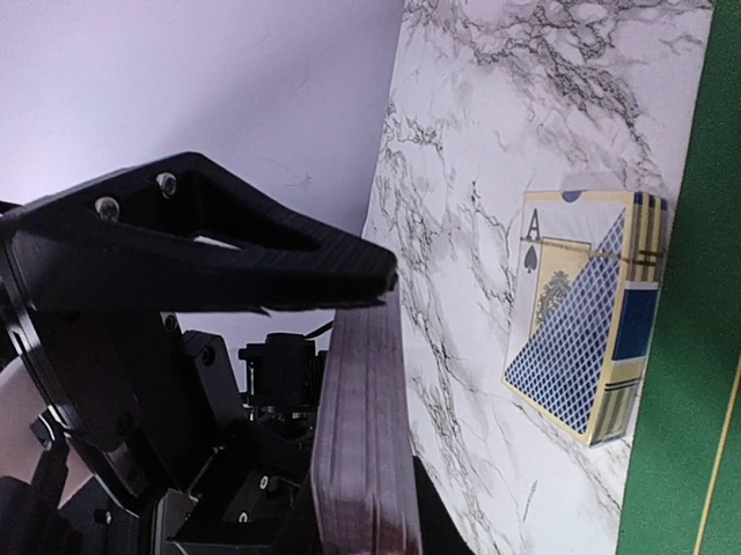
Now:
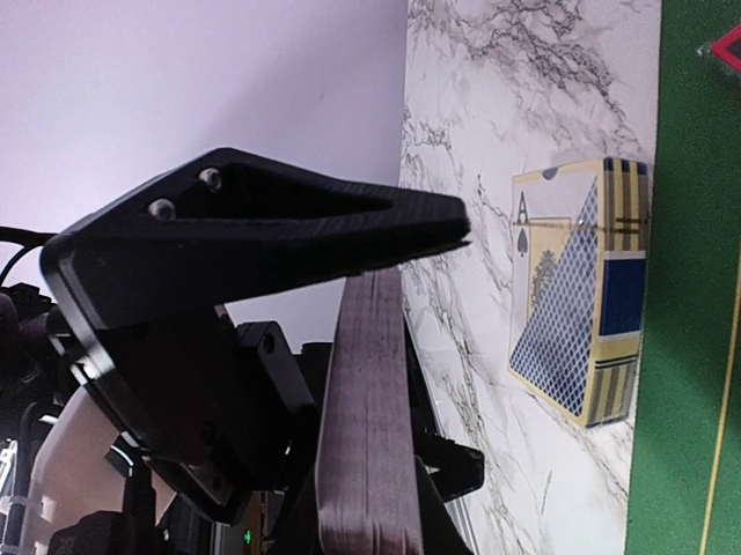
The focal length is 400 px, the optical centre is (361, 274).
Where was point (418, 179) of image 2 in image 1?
[399, 176]
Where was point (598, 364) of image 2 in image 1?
[607, 387]
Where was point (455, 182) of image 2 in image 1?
[444, 184]
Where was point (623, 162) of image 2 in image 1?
[650, 197]
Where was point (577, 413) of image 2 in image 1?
[580, 430]
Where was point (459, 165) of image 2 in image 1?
[450, 168]
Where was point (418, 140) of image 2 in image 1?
[403, 136]
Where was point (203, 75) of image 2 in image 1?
[184, 48]
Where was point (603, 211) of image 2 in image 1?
[629, 242]
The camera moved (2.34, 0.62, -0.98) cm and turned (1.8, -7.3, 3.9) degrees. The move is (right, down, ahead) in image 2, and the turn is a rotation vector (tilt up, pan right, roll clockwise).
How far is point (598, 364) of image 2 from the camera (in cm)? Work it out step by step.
In image 1: (607, 387)
Lens distortion: too large to triangulate
Depth by eye ≈ 11.0 cm
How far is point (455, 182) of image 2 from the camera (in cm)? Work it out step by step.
In image 1: (444, 184)
Lens distortion: small
Corrected for the turn = (444, 184) rotated by (-1.8, 7.3, -3.9) degrees = (492, 187)
Parallax in x = 492 - 455 = 37 px
Pixels from centre = 492 - 361 = 131 px
Depth = (focal length · move right - pixels from centre · move ahead) / parallax = (400 · 2.34 - 131 · (-0.98)) / 37 = (936 - (-128.38)) / 37 = 1064.38 / 37 = 28.8 cm
